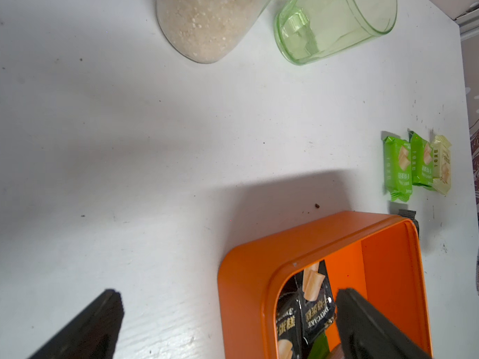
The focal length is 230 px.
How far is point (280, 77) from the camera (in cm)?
22.5
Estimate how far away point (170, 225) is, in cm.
16.0
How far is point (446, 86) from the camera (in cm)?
45.4
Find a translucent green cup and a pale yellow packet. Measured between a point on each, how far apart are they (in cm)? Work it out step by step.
Translucent green cup: at (339, 10), depth ≈ 16.7 cm
Pale yellow packet: at (441, 145), depth ≈ 37.9 cm
Difference across the image ≈ 27.4 cm
Depth difference = 37.9 - 16.7 = 21.2 cm
Total distance = √(difference across the image² + depth difference²) = √(27.4² + 21.2²) = 34.6 cm
